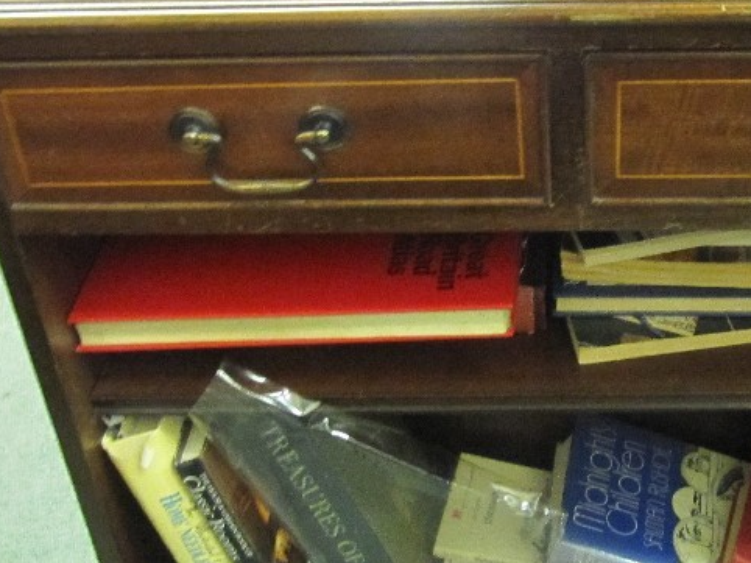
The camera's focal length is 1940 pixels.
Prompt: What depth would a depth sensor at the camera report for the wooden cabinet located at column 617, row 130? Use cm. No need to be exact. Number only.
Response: 113

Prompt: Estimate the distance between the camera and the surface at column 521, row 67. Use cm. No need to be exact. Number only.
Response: 111

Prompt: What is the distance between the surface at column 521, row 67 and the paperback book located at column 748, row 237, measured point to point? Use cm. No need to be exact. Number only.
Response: 22

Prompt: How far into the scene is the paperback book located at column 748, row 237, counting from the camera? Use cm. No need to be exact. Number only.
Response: 125

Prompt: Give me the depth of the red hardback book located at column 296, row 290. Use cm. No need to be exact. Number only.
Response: 127

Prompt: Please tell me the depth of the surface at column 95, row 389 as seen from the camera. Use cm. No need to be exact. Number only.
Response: 128

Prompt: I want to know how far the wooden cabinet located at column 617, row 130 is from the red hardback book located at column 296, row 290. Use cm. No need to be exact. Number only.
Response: 27

